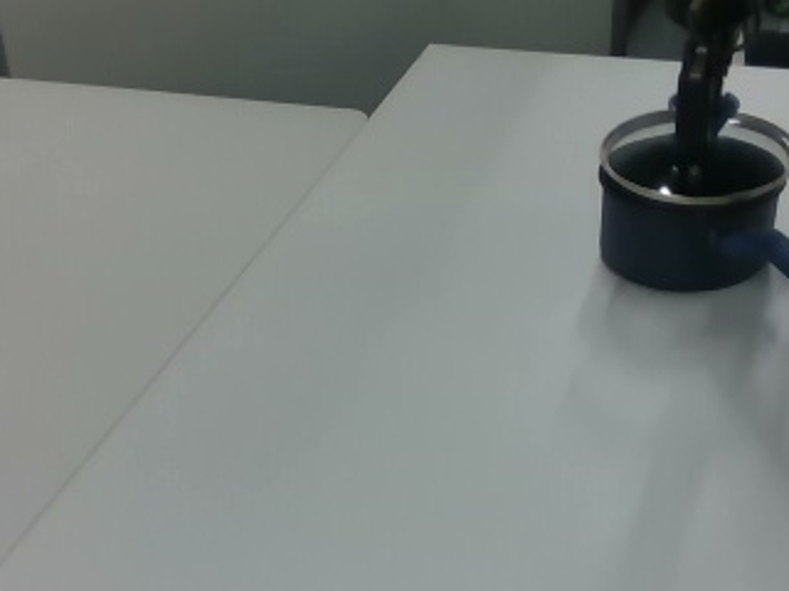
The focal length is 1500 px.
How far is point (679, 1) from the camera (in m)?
1.216
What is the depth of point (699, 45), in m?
1.230
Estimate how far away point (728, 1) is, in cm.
120.2
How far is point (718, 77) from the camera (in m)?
1.257
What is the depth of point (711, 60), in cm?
123.3
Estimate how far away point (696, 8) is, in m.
1.210
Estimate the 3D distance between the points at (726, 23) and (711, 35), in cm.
1.5
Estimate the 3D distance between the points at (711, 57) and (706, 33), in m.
0.021
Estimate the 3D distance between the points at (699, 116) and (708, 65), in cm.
4.6
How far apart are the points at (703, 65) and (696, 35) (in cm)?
2.4
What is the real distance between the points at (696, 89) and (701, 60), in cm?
2.7
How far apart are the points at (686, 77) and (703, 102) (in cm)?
2.7
